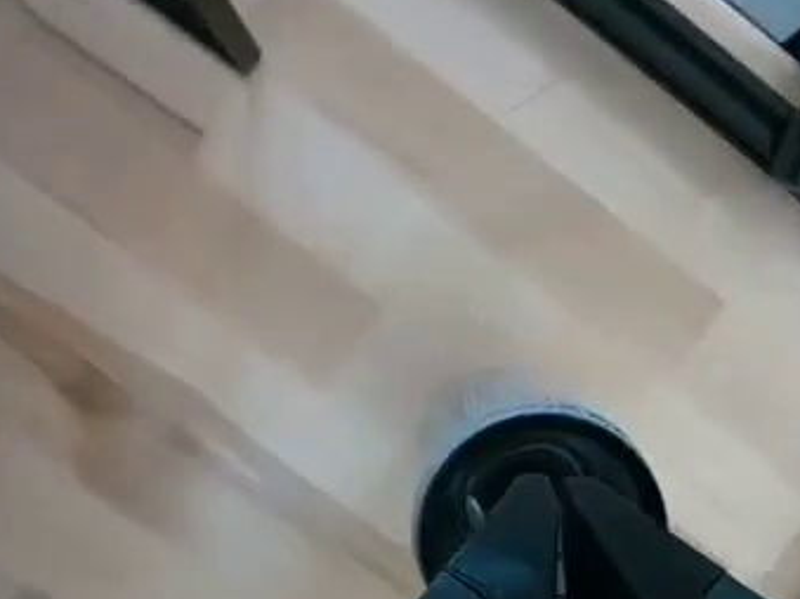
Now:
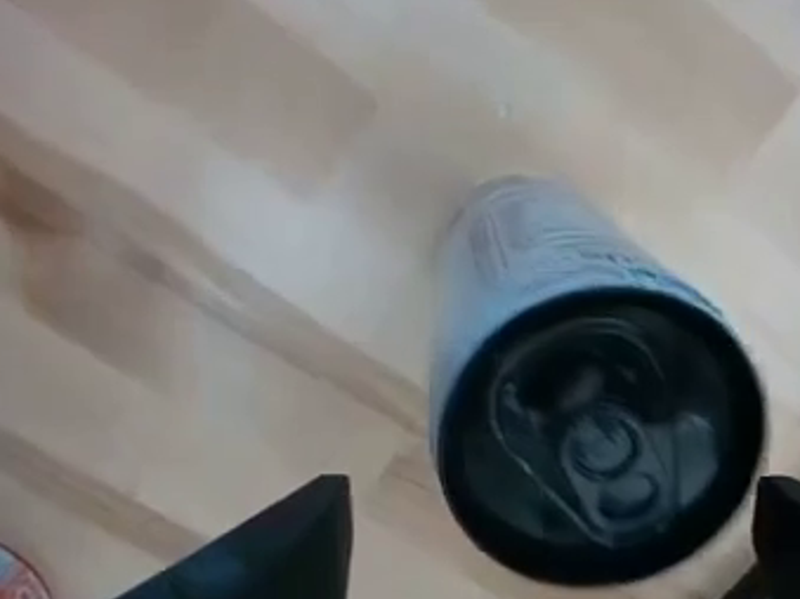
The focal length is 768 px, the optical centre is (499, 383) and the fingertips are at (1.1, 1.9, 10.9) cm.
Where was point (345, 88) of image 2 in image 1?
[357, 301]
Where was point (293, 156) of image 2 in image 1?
[312, 354]
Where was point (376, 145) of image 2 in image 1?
[379, 345]
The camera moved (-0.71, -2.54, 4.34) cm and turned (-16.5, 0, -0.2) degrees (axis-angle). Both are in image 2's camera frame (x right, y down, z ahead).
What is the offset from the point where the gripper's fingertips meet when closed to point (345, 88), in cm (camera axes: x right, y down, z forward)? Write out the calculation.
Match in image 1: (357, 301)
Lens distortion: small, but the point shifts too little to triangulate reliably
Depth by eye: about 25.0 cm
Right of the camera = (x - centre x) * depth / focal length = (345 - 499) * 25.0 / 768 = -5.0 cm
Down from the camera = (y - centre y) * depth / focal length = (88 - 383) * 25.0 / 768 = -9.6 cm
From the fingertips = (right, down, depth) - fingertips = (-5.0, -9.6, 25.0) - (1.1, 1.9, 10.9) = (-6.1, -11.5, 14.1) cm
Between the fingers? no
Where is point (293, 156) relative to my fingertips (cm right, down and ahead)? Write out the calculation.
Match in image 1: (312, 354)
Lens distortion: small
Without the rotation = (312, 354) rotated by (16.5, 0, 0.2) degrees = (302, 123)
Parallax in y = 123 - 156 = -33 px
Pixels from centre = 123 - 383 = -260 px
Depth = (focal length * move down - pixels from centre * move ahead) / parallax = (768 * (-2.54) - (-260) * 4.34) / (-33) = (-1950.72 - (-1128.4)) / (-33) = -822.32 / (-33) = 24.9 cm
Right of the camera = (x - centre x) * depth / focal length = (293 - 499) * 24.9 / 768 = -6.7 cm
Down from the camera = (y - centre y) * depth / focal length = (156 - 383) * 24.9 / 768 = -7.4 cm
From the fingertips = (right, down, depth) - fingertips = (-6.7, -7.4, 24.9) - (1.1, 1.9, 10.9) = (-7.8, -9.3, 14.0) cm
Between the fingers? no
